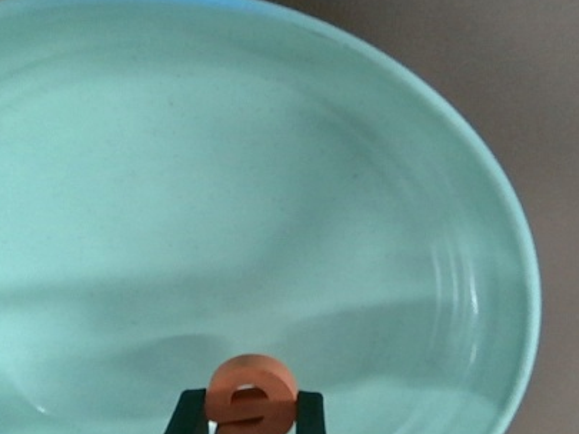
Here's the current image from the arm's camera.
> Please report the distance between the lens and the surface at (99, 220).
147 mm
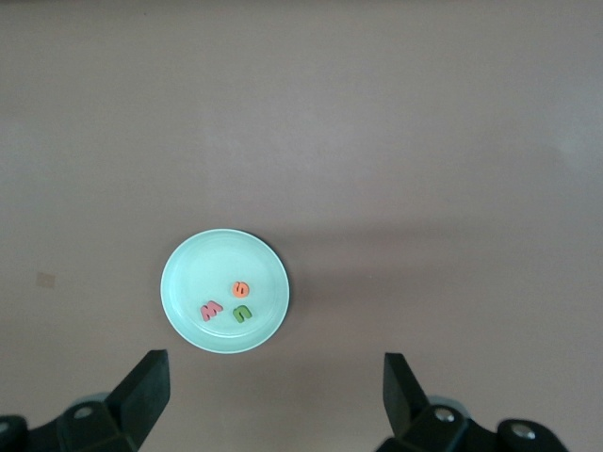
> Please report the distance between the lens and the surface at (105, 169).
566 mm
